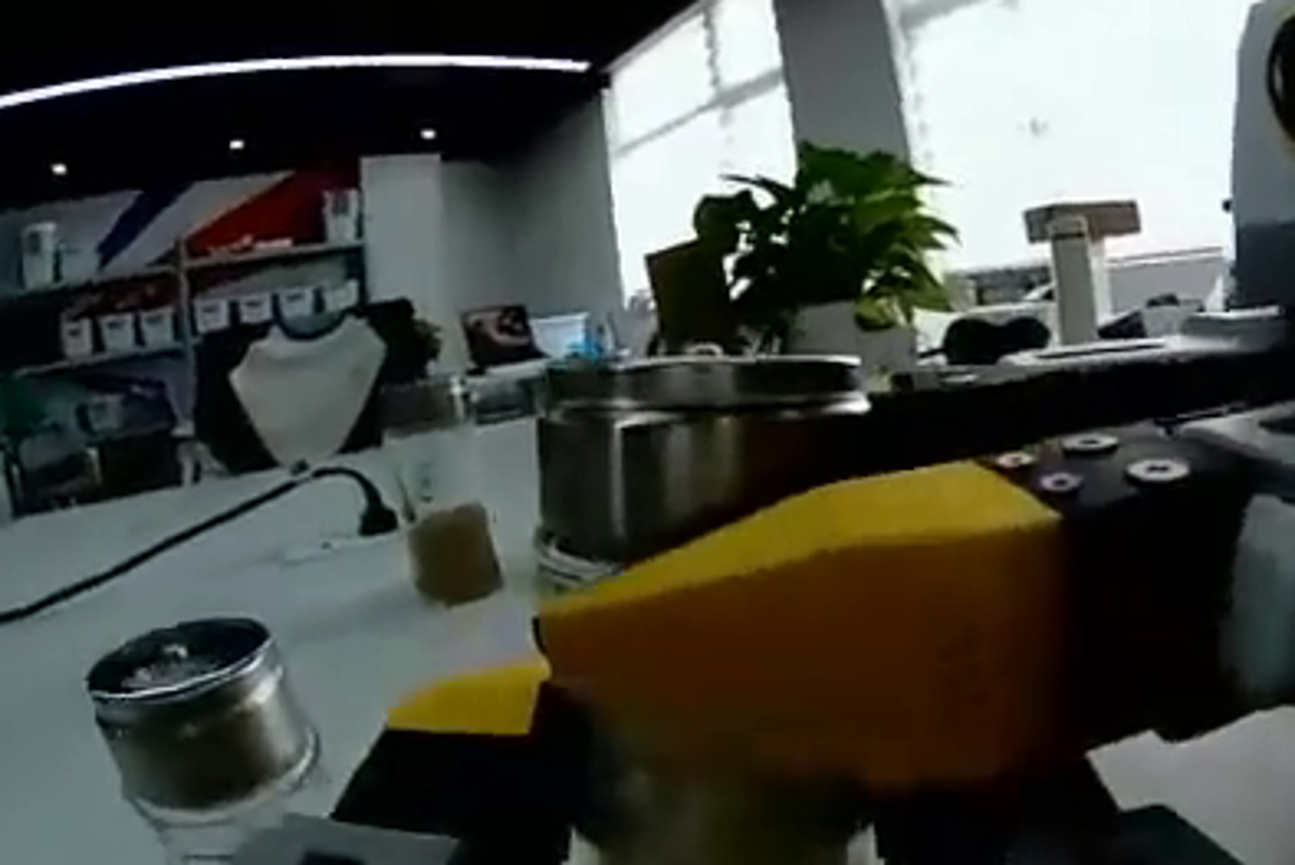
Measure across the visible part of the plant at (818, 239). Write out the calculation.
True size: about 31.7 cm
Edge pixels: (720, 257), (937, 218)
Apparent size = sqrt((937 - 720)^2 + (257 - 218)^2) = 220 px
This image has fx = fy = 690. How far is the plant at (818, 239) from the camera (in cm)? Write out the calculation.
Depth = focal length * true size / apparent size = 690 * 31.7 / 220 = 99.4 cm
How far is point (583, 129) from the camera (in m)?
4.577
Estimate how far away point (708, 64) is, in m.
3.555
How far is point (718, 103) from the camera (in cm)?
353.1
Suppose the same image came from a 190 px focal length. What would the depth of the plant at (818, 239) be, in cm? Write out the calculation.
Depth = focal length * true size / apparent size = 190 * 31.7 / 220 = 27.4 cm
